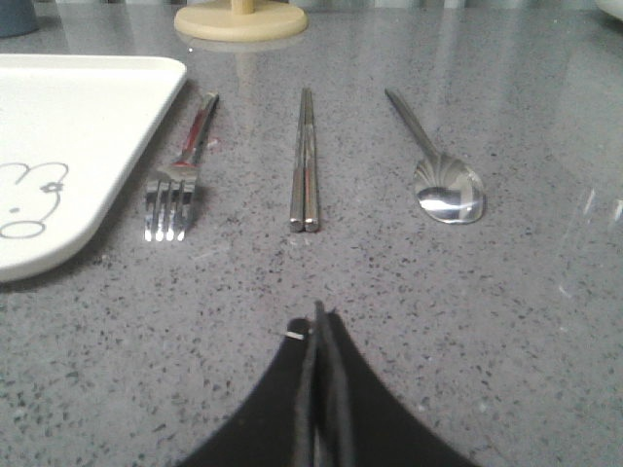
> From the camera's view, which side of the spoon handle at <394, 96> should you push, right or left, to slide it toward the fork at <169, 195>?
right
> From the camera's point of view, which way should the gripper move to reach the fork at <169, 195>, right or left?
left
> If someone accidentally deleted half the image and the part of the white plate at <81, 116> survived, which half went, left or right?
right
